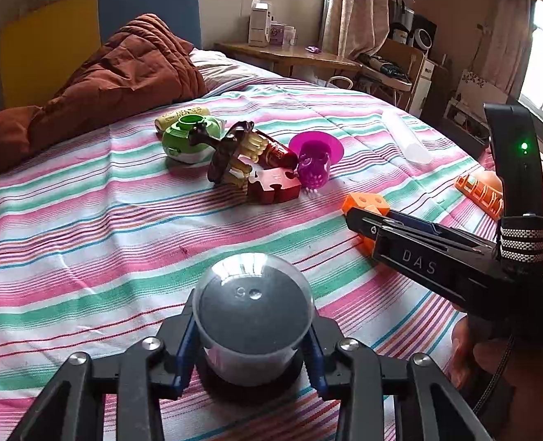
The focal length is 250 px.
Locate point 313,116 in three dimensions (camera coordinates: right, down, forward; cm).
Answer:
(7.2, -17.1, 38.8)

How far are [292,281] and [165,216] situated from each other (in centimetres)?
13.2

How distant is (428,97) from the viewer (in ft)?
5.919

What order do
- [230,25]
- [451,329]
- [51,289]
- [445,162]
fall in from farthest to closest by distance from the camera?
[230,25], [445,162], [451,329], [51,289]

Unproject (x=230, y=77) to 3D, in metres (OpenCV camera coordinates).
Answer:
(-0.082, -0.309, 0.476)

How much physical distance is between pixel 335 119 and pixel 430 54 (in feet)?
7.699

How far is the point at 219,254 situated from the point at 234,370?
92mm

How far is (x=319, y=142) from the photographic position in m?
0.236

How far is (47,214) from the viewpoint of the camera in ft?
0.546

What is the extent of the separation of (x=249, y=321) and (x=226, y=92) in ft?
1.550

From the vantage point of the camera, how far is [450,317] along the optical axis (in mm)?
148

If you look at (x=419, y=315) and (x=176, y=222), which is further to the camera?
(x=176, y=222)

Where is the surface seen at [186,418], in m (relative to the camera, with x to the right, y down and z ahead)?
(-0.039, 0.096, 0.089)

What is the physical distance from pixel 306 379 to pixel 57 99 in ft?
1.400

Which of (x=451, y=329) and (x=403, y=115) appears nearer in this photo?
(x=451, y=329)

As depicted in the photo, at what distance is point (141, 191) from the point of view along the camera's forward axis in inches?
8.10

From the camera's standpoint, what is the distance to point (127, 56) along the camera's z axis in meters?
0.340

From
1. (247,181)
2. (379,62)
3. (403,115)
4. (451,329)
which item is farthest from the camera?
(379,62)

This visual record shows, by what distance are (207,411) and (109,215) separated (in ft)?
0.537

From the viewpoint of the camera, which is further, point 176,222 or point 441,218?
point 441,218

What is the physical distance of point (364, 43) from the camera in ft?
4.192

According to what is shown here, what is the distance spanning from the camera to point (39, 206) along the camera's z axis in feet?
0.559

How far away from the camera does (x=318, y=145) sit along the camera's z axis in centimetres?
23.7
